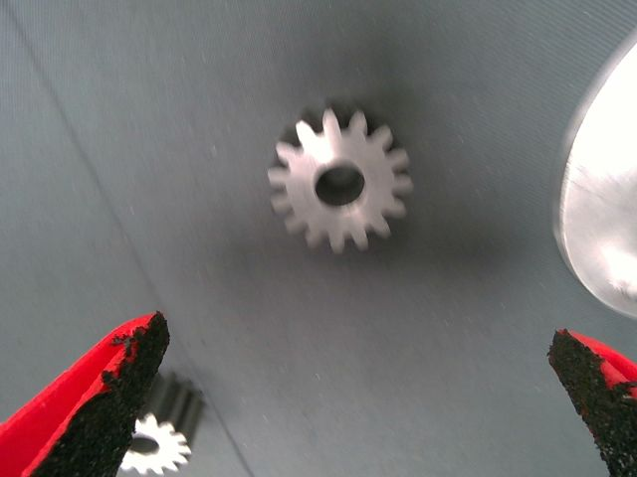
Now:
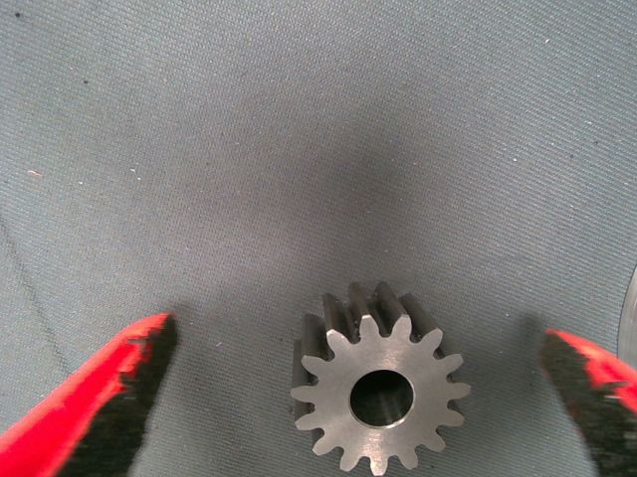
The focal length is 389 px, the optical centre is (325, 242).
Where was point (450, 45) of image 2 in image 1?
out of view
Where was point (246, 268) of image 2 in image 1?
[235, 79]
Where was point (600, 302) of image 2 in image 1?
[545, 133]
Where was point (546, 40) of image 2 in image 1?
out of view
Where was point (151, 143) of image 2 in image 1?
out of view
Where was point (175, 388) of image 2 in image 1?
[179, 184]
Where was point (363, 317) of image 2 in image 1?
[326, 111]
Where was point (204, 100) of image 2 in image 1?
out of view
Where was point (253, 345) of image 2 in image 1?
[242, 151]
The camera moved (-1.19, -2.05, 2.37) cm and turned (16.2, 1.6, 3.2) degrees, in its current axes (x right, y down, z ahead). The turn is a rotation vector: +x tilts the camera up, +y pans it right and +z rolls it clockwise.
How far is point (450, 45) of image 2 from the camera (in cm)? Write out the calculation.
Same point in image 1: out of view, so can't triangulate
Depth ≈ 9.6 cm
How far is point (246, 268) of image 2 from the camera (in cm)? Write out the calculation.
Same point in image 1: (235, 79)
Lens distortion: small
Without the rotation = (235, 79) rotated by (-16.2, -1.6, -3.2) degrees = (225, 202)
Shift in y = 202 - 268 = -66 px
Pixels from centre = 202 - 242 = -40 px
Depth = (focal length × move down - pixels from centre × move ahead) / shift = (389 × (-2.05) - (-40) × 2.37) / (-66) = (-797.45 - (-94.8)) / (-66) = -702.65 / (-66) = 10.6 cm
